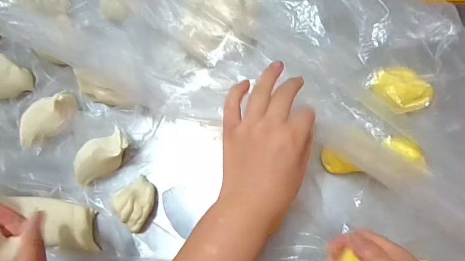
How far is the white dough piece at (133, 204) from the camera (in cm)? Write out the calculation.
Opposite edges: (119, 220), (154, 186)
True size ≈ 6.1 cm
Size in pixels = √((154 - 119)² + (220 - 186)²) = 49 px
Focal length ≈ 360 px
Distance from the camera = focal length · true size / size in pixels = 360 · 6.1 / 49 = 44.8 cm
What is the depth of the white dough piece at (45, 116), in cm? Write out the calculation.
Opposite edges: (19, 130), (78, 103)
True size ≈ 8.2 cm
Size in pixels = √((78 - 19)² + (130 - 103)²) = 65 px
Distance from the camera = focal length · true size / size in pixels = 360 · 8.2 / 65 = 45.4 cm
